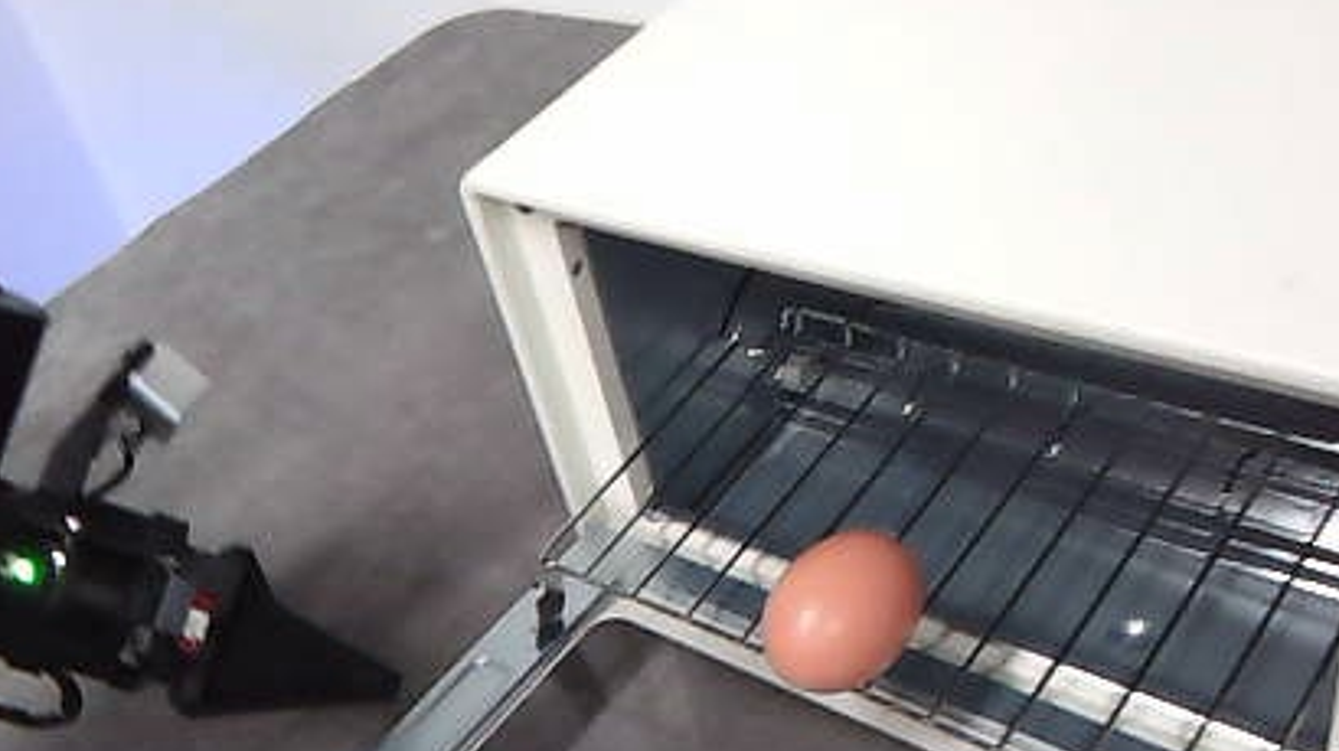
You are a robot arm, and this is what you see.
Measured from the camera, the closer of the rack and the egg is the egg.
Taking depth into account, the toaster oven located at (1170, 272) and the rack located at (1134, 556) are 19 centimeters apart.
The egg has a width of 4 centimeters.
